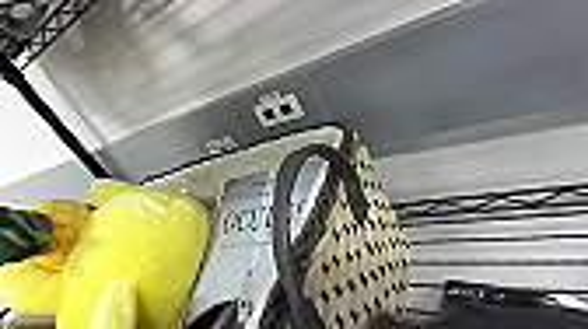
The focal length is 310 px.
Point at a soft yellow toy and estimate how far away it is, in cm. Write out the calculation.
Position in the image: (138, 253)
Opposite edges: (70, 252), (195, 273)
Apparent size = sqrt((195 - 70)^2 + (273 - 252)^2) = 127 px
Actual size ≈ 12.8 cm
Depth = focal length * actual size / apparent size = 310 * 12.8 / 127 = 31.2 cm
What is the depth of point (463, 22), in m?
0.281
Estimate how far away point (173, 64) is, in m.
0.500
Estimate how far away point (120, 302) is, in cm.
28.1
